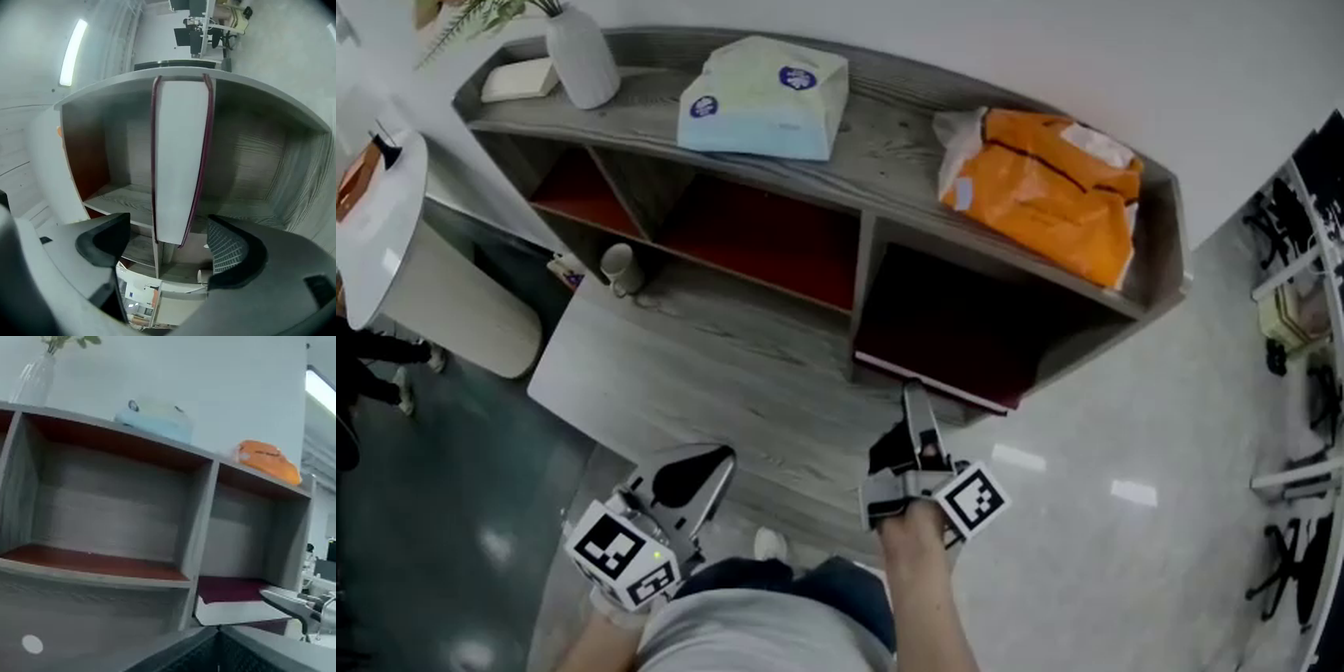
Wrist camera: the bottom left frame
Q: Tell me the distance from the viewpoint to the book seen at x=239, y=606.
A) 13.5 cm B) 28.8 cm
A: B) 28.8 cm
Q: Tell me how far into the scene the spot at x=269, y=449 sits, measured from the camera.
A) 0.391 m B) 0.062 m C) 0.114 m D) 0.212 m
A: A) 0.391 m
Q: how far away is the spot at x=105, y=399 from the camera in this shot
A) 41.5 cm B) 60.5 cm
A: A) 41.5 cm
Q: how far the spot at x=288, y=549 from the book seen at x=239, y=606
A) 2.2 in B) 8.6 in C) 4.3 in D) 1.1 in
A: B) 8.6 in
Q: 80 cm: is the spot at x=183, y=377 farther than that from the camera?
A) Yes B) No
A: B) No
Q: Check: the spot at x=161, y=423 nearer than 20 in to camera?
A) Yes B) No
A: A) Yes
